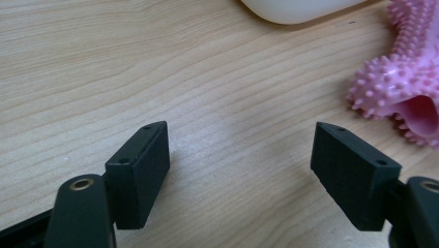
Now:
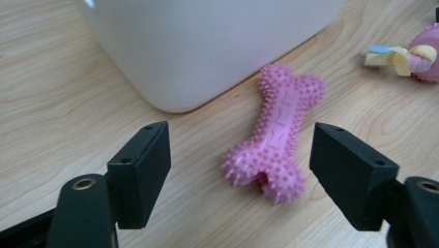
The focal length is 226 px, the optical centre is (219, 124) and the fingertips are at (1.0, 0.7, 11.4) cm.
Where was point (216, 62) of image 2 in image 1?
out of view
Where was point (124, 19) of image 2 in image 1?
out of view
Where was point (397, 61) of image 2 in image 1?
out of view
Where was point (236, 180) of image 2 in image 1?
[374, 107]
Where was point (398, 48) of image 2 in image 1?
out of view
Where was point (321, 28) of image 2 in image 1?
out of view
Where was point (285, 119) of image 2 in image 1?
out of view
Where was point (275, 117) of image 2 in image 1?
[435, 31]
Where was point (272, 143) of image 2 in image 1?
[437, 61]
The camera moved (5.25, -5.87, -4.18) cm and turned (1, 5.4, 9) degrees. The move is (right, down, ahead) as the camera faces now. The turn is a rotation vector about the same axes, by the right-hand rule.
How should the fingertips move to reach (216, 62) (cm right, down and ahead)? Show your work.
Match in image 1: out of view, so can't triangulate
Depth ~ 16.2 cm
Right of the camera = (x - centre x) * depth / focal length = (216 - 219) * 16.2 / 226 = -0.2 cm
Down from the camera = (y - centre y) * depth / focal length = (62 - 124) * 16.2 / 226 = -4.4 cm
From the fingertips = (right, down, depth) - fingertips = (-0.2, -4.4, 16.2) - (1.0, 0.7, 11.4) = (-1.2, -5.1, 4.8) cm
Would the fingertips close on that exact spot? no
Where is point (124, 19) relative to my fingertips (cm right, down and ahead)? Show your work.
Match in image 1: out of view, so can't triangulate
Depth ~ 11.5 cm
Right of the camera = (x - centre x) * depth / focal length = (124 - 219) * 11.5 / 226 = -4.8 cm
Down from the camera = (y - centre y) * depth / focal length = (19 - 124) * 11.5 / 226 = -5.3 cm
From the fingertips = (right, down, depth) - fingertips = (-4.8, -5.3, 11.5) - (1.0, 0.7, 11.4) = (-5.8, -6.0, 0.1) cm
Would the fingertips close on that exact spot? no
